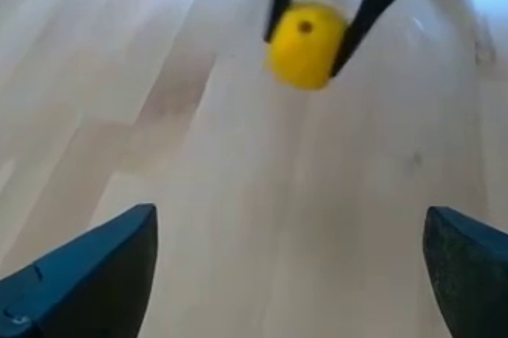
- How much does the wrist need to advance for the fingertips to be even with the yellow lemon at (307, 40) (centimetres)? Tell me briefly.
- 18.8 centimetres or so.
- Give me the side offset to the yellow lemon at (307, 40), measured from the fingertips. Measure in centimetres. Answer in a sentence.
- It's 2.3 centimetres to the right.
